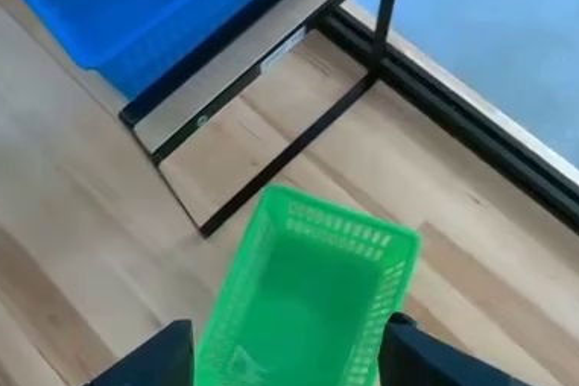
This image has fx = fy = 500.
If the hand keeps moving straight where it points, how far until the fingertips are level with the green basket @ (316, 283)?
The green basket @ (316, 283) is 25.9 cm ahead.

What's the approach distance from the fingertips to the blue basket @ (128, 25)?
Around 13.8 cm to go.

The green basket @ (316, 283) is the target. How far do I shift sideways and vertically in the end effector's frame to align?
Move 4.6 cm to the right and 10.1 cm down.

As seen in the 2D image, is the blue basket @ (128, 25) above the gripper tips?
Yes.

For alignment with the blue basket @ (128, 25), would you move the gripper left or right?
The blue basket @ (128, 25)? left.

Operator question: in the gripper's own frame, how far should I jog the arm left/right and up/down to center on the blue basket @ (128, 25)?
To line the gripper up with the blue basket @ (128, 25) in its own frame, it should move 6.1 cm to the left and 7.4 cm up.

